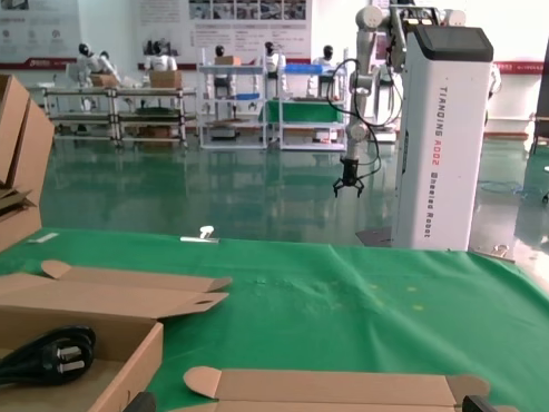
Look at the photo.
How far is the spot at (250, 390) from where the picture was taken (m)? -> The spot at (250, 390) sits about 0.436m away.
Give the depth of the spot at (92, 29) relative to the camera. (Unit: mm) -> Its depth is about 6072mm.
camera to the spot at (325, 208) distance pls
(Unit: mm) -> Its depth is about 3460mm.
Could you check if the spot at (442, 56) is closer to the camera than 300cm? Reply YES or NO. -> YES.
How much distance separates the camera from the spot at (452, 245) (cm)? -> Its depth is about 165.6cm.
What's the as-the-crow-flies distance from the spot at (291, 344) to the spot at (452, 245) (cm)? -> Roughly 132.4cm in a straight line.
